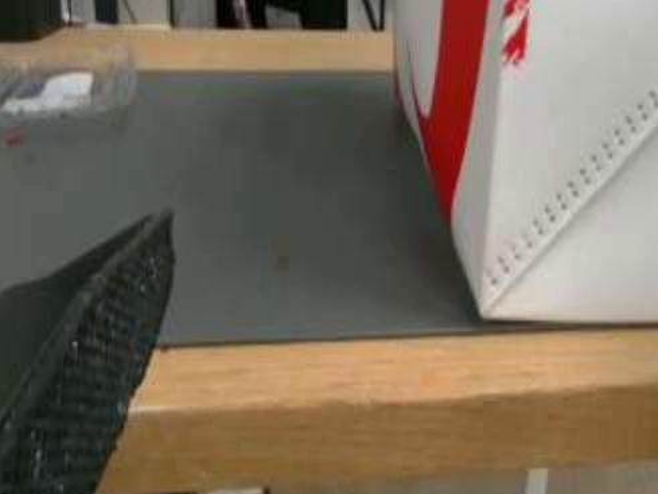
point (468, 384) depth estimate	0.19 m
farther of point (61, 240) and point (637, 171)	Point (61, 240)
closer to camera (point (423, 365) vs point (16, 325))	Point (16, 325)
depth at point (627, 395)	0.19 m
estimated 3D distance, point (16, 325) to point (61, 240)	0.22 m
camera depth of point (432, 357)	0.21 m
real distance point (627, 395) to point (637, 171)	0.05 m
